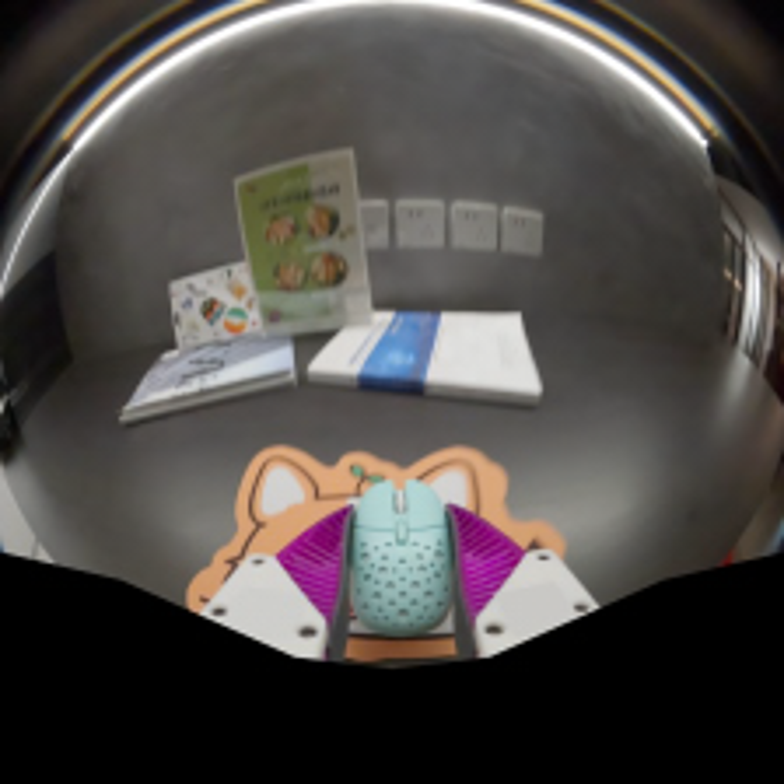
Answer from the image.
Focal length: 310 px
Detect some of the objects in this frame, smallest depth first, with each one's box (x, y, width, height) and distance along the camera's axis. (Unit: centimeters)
orange cartoon mouse pad: [186, 444, 381, 218], 24.9 cm
white notebook: [119, 332, 179, 92], 41.4 cm
white notebook: [308, 312, 234, 94], 41.6 cm
green menu sign: [234, 150, 137, 186], 45.1 cm
white wall socket: [360, 200, 28, 48], 48.9 cm
white wall socket: [500, 206, 42, 50], 49.9 cm
white wall socket: [396, 200, 48, 48], 50.1 cm
white wall socket: [452, 203, 45, 49], 50.4 cm
small white patterned card: [168, 262, 94, 88], 53.1 cm

